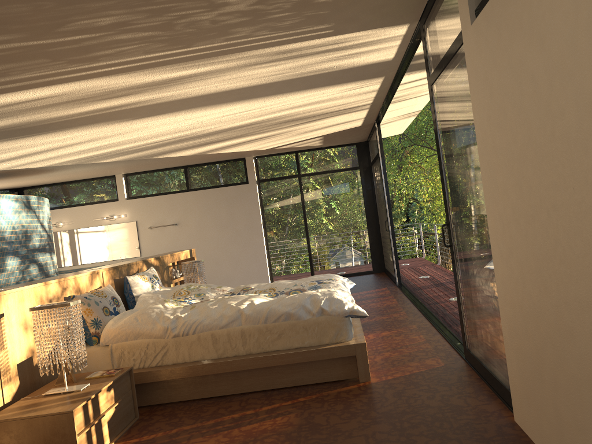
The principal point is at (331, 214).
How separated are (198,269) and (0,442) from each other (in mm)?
3419

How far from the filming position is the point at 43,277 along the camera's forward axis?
15.9 feet

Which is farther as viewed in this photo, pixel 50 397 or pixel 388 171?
pixel 388 171

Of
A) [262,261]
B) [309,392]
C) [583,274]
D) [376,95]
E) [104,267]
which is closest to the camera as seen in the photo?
[583,274]

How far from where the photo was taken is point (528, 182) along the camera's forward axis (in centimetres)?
201

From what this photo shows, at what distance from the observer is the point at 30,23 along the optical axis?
2222 millimetres

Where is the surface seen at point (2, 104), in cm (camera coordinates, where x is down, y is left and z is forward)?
(-64, 193, 299)

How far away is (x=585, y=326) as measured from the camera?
1686 millimetres

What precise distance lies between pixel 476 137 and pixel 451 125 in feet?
2.03

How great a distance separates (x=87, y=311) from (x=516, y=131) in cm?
320

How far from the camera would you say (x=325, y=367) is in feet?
11.8

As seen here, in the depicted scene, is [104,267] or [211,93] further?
[104,267]

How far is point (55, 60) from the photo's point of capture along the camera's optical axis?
2636 millimetres

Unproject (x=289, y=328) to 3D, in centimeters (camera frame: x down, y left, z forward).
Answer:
(80, 30, 360)

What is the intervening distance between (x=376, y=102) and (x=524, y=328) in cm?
437

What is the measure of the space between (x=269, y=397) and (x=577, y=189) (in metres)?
2.56

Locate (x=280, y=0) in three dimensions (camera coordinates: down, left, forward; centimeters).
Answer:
(-114, 27, 272)

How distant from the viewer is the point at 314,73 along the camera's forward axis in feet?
13.9

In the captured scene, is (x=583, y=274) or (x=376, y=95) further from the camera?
(x=376, y=95)

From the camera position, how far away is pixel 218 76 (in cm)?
361

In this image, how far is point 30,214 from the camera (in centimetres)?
476

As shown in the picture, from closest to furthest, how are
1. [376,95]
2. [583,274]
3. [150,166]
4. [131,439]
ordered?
[583,274] < [131,439] < [376,95] < [150,166]

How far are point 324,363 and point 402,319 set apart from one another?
1.88 meters
